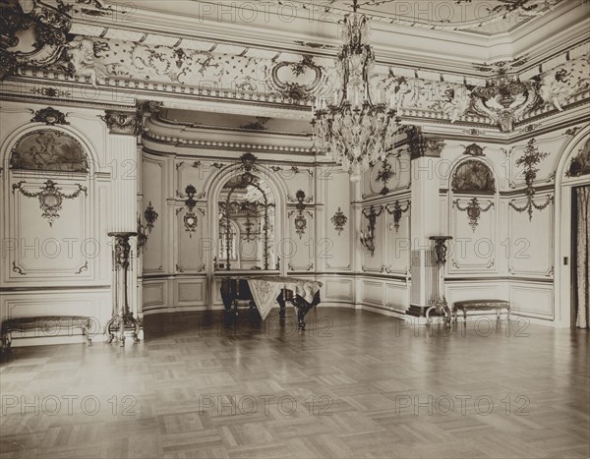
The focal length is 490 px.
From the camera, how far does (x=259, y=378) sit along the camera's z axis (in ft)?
15.0

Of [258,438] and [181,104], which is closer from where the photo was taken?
[258,438]

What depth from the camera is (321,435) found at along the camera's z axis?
3.16 meters

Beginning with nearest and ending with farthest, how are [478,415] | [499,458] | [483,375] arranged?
[499,458], [478,415], [483,375]

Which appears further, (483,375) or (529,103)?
(529,103)

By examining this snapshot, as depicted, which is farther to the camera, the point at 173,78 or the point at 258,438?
the point at 173,78

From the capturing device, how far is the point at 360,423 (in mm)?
3396

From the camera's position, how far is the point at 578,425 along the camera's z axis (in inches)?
131

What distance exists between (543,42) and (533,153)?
76.3 inches

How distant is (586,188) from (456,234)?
2029mm

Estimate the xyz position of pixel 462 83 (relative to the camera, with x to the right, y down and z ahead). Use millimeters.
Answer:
(2688, -2349, 7867)

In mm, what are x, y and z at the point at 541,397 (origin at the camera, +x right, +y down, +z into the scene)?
(1984, 1355, 3953)

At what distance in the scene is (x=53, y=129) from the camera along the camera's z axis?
6355 millimetres

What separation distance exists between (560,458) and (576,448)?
228 mm

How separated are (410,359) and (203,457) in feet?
10.2

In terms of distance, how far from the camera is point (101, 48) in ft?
20.7

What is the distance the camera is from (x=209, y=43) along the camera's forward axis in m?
6.53

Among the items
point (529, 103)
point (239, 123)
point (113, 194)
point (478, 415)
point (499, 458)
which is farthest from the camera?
point (239, 123)

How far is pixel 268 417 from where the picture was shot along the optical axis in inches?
138

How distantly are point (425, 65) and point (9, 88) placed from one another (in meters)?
5.70

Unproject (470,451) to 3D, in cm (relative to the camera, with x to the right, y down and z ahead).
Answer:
(104, 132, 292)

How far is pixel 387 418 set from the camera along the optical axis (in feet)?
11.5

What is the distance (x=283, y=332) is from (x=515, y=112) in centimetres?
533
